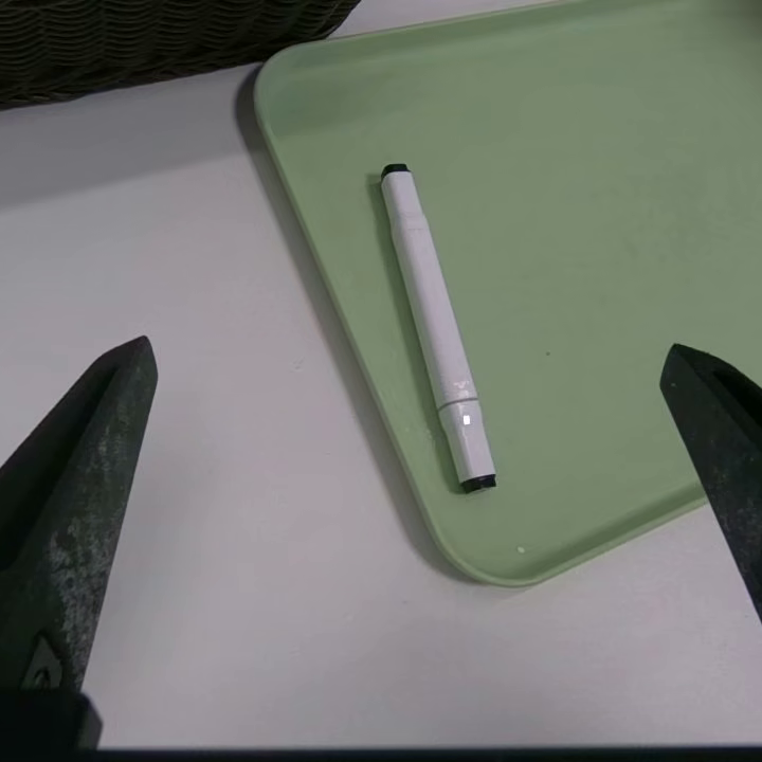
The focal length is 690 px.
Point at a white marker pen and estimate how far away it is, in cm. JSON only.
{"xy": [428, 294], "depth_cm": 29.6}
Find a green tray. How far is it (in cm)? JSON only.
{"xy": [691, 186], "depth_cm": 36.3}
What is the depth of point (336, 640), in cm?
25.7
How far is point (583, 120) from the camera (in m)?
0.36
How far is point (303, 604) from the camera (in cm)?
25.9
